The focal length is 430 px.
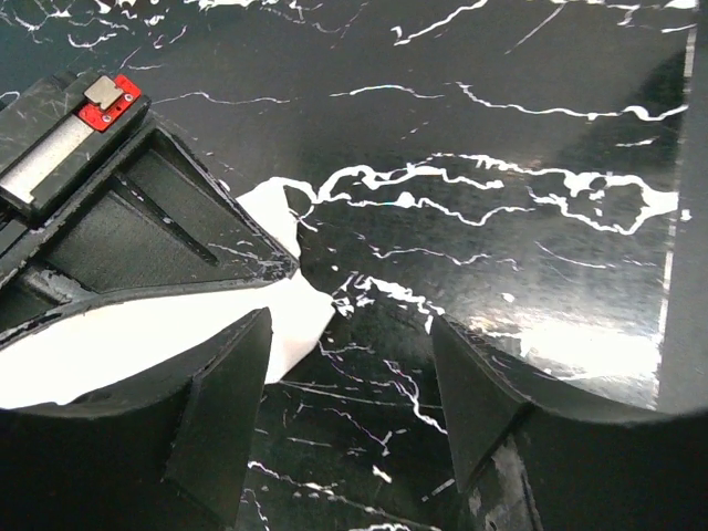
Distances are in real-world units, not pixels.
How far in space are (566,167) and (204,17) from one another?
0.701 feet

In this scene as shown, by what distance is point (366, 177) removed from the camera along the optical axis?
197 mm

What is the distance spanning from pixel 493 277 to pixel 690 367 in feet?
0.241

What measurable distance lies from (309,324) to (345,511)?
7.7 centimetres

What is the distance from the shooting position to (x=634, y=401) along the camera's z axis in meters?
0.152

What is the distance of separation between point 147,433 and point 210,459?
3.4 centimetres

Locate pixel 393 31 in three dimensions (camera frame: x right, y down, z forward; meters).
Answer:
(0.018, -0.115, 0.208)

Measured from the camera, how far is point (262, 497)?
0.183 meters

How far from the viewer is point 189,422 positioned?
79 mm

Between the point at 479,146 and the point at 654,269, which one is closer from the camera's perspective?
the point at 654,269

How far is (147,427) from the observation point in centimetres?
6.3

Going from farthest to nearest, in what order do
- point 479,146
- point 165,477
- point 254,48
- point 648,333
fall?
point 254,48, point 479,146, point 648,333, point 165,477

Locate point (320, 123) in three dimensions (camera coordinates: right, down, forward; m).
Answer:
(-0.017, -0.071, 0.210)

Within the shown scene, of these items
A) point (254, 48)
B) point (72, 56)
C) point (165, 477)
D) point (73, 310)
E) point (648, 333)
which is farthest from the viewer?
point (72, 56)

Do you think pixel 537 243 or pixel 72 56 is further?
pixel 72 56

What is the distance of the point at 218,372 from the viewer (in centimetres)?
9.5

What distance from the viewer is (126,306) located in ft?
0.711

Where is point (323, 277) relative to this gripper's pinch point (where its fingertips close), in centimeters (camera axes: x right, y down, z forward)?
(-1.2, -1.6, 4.5)

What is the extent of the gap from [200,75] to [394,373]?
19.1 centimetres

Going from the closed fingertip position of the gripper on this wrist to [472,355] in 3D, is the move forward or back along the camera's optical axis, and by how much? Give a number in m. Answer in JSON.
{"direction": "back", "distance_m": 0.045}

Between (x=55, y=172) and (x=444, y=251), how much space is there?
0.137 m

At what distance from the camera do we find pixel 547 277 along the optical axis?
167 millimetres

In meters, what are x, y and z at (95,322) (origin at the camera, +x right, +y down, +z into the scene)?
(-0.134, 0.027, 0.220)

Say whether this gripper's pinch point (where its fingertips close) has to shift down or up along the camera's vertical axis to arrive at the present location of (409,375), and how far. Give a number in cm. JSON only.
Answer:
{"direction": "down", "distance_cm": 2.4}

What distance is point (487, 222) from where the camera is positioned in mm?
178

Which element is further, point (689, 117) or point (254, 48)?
point (254, 48)

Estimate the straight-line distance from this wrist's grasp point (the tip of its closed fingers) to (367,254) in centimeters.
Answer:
4.9
